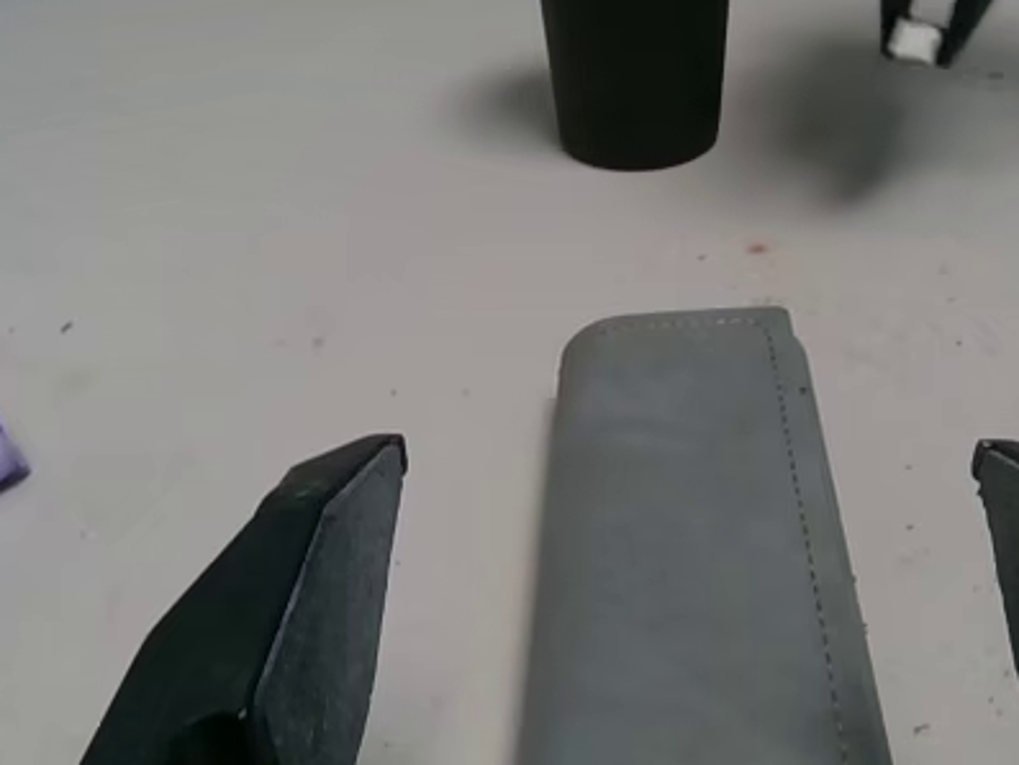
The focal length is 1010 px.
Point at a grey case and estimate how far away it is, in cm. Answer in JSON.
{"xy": [704, 727], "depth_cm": 15.3}
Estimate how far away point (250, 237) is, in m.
0.338
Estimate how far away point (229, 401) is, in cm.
26.8
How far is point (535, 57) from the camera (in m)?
0.457
